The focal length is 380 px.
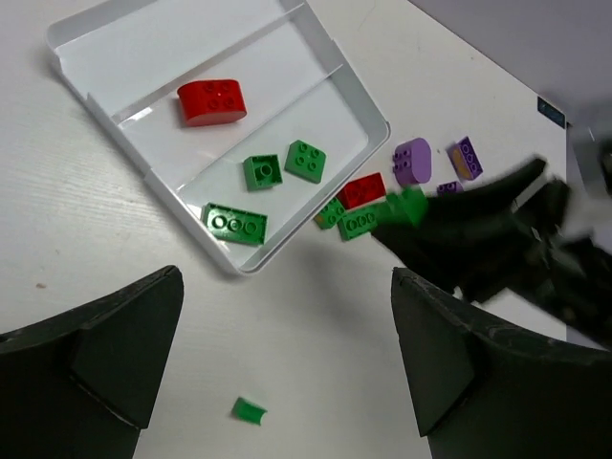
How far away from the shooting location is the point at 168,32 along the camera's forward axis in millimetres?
374

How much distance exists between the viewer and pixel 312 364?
428mm

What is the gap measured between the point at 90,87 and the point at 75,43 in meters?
0.040

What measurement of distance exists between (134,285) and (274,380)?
0.319 m

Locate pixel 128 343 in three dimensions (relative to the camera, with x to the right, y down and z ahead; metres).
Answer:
(-0.047, 0.031, 0.104)

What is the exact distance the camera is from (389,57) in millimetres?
535

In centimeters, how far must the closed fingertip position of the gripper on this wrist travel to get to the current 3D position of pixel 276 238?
24.6

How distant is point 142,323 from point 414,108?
535 mm

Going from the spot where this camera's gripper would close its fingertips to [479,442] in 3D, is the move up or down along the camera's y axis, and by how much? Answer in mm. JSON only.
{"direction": "down", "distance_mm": 27}

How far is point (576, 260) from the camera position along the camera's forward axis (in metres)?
0.242

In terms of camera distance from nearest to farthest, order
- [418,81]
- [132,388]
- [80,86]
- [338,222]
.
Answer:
[132,388]
[80,86]
[338,222]
[418,81]

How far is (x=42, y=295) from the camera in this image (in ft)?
1.006

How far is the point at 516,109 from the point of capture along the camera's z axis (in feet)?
2.281

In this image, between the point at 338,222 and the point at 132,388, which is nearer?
the point at 132,388

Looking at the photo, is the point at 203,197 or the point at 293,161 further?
the point at 293,161

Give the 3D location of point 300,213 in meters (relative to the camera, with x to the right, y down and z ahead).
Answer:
(0.002, -0.022, 0.420)

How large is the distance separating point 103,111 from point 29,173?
0.081 meters

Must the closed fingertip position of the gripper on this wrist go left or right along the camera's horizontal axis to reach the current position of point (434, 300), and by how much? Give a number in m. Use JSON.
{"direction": "right", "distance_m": 0.043}

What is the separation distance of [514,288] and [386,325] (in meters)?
0.249

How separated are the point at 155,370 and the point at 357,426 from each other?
1.303 feet

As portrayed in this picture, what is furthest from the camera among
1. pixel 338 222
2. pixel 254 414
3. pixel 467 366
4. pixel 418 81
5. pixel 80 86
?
pixel 418 81

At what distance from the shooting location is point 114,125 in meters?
0.314

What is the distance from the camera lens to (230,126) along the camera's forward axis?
399 millimetres

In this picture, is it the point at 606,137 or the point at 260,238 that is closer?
the point at 606,137

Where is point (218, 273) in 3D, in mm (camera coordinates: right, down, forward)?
(-82, 42, 383)

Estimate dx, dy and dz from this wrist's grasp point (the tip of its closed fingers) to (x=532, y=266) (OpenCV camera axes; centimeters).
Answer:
(15.3, 0.4, 8.6)

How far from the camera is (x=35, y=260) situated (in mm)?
306
